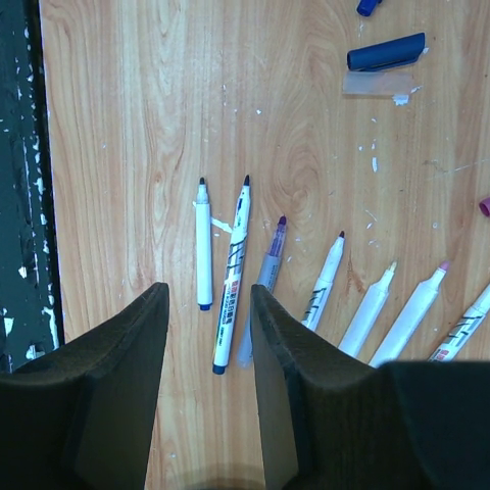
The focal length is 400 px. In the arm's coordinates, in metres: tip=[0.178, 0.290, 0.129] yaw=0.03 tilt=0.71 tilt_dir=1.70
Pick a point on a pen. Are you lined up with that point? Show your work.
Pen: at (239, 235)
Going straight down, the gripper lands at: (229, 245)
Gap right in the image ≈ 0.006 m
Gap up in the image ≈ 0.007 m
Image right, in the arm's axes = (cos(yaw), sin(yaw)) = (cos(0.03), sin(0.03)) = (1.000, 0.030)
Image up, in the arm's axes = (-sin(yaw), cos(yaw)) = (-0.030, 1.000)
Move = gap right × image right + gap up × image up = 0.006 × (1.000, 0.030) + 0.007 × (-0.030, 1.000) = (0.006, 0.007) m
Goal = tip + move = (0.178, 0.290) + (0.006, 0.007) = (0.184, 0.297) m
Length of the move = √(0.006² + 0.007²) = 0.009 m
Lined up (within 0.02 m)? 0.009 < 0.02, so yes
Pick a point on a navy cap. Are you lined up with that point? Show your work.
Navy cap: at (402, 51)
Going straight down, the gripper lands at: (229, 245)
Gap right in the image ≈ 0.098 m
Gap up in the image ≈ 0.113 m
Image right, in the arm's axes = (cos(yaw), sin(yaw)) = (cos(0.03), sin(0.03)) = (1.000, 0.030)
Image up, in the arm's axes = (-sin(yaw), cos(yaw)) = (-0.030, 1.000)
Move = gap right × image right + gap up × image up = 0.098 × (1.000, 0.030) + 0.113 × (-0.030, 1.000) = (0.095, 0.116) m
Goal = tip + move = (0.178, 0.290) + (0.095, 0.116) = (0.273, 0.406) m
Length of the move = √(0.095² + 0.116²) = 0.150 m
Lined up (within 0.02 m)? 0.150 ≥ 0.02, so no
